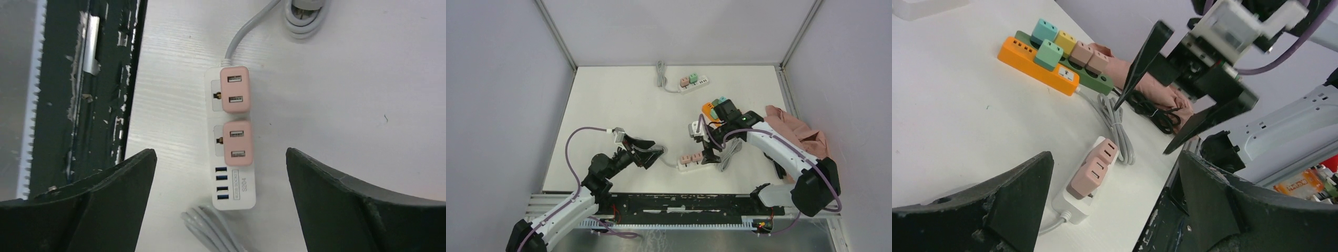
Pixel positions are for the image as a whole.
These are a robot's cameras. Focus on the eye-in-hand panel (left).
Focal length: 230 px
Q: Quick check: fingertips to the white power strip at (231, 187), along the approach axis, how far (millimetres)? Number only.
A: 25
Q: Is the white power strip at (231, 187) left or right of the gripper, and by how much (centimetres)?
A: 1.2 right
